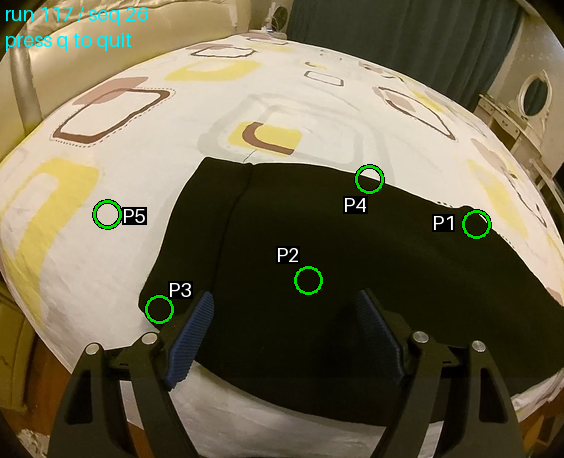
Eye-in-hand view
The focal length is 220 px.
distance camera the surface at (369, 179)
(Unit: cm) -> around 19.1cm
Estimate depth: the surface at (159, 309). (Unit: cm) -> around 11.6cm
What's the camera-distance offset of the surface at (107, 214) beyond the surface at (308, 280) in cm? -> around 3.2cm
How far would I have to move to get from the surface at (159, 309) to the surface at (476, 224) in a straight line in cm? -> around 33.8cm
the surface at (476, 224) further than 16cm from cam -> yes
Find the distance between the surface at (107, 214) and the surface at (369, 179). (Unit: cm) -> around 24.8cm
